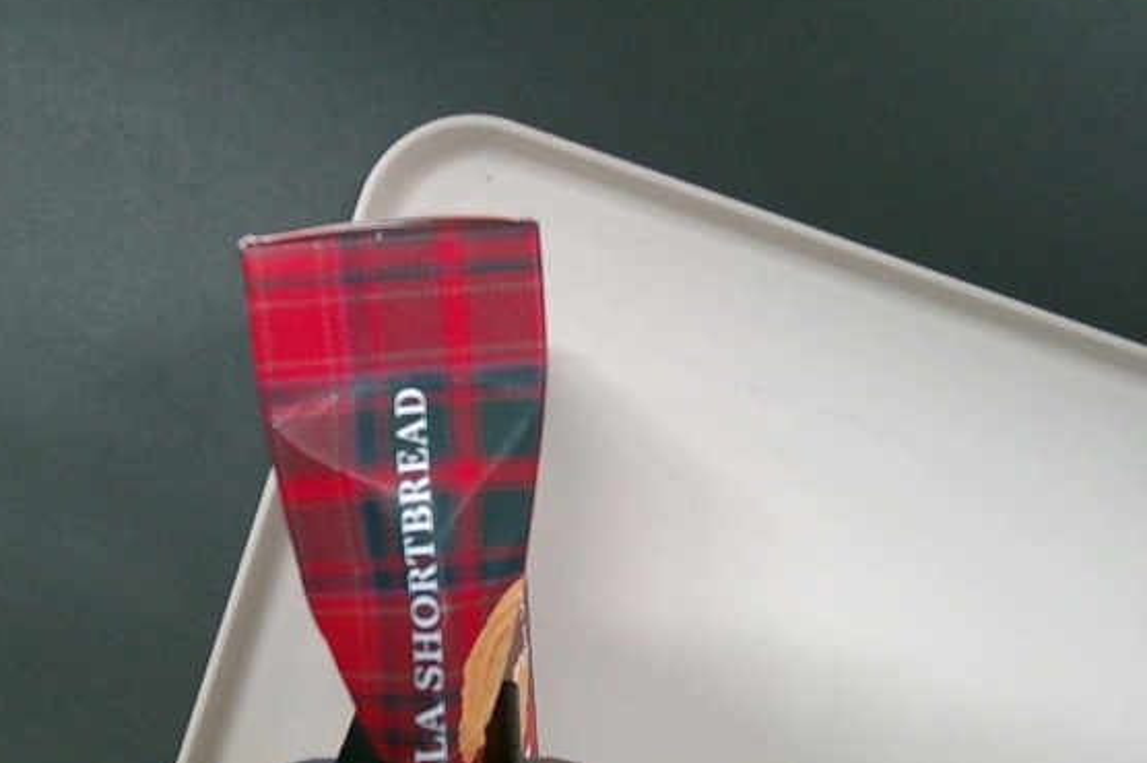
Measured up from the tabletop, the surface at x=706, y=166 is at 0.0cm.
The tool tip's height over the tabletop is 8.1cm.
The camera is 24.4cm above the tabletop.
